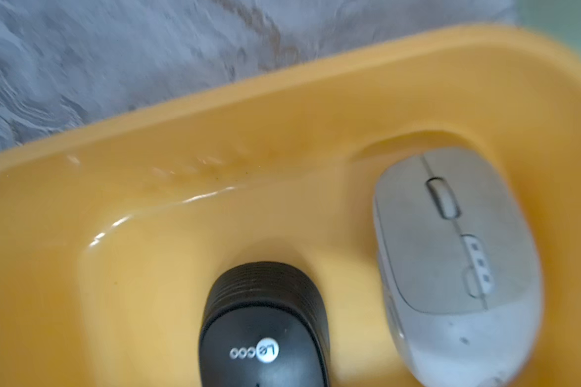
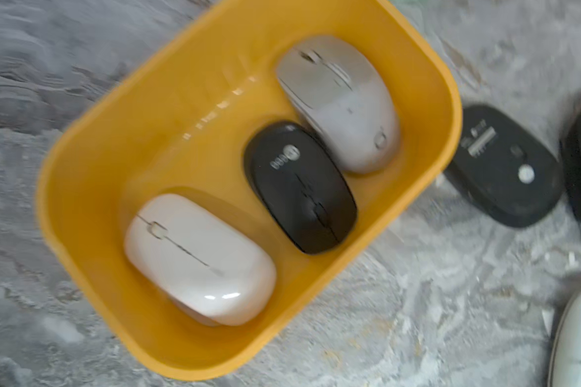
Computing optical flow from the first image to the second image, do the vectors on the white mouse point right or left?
Left
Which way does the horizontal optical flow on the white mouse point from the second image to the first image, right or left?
Right
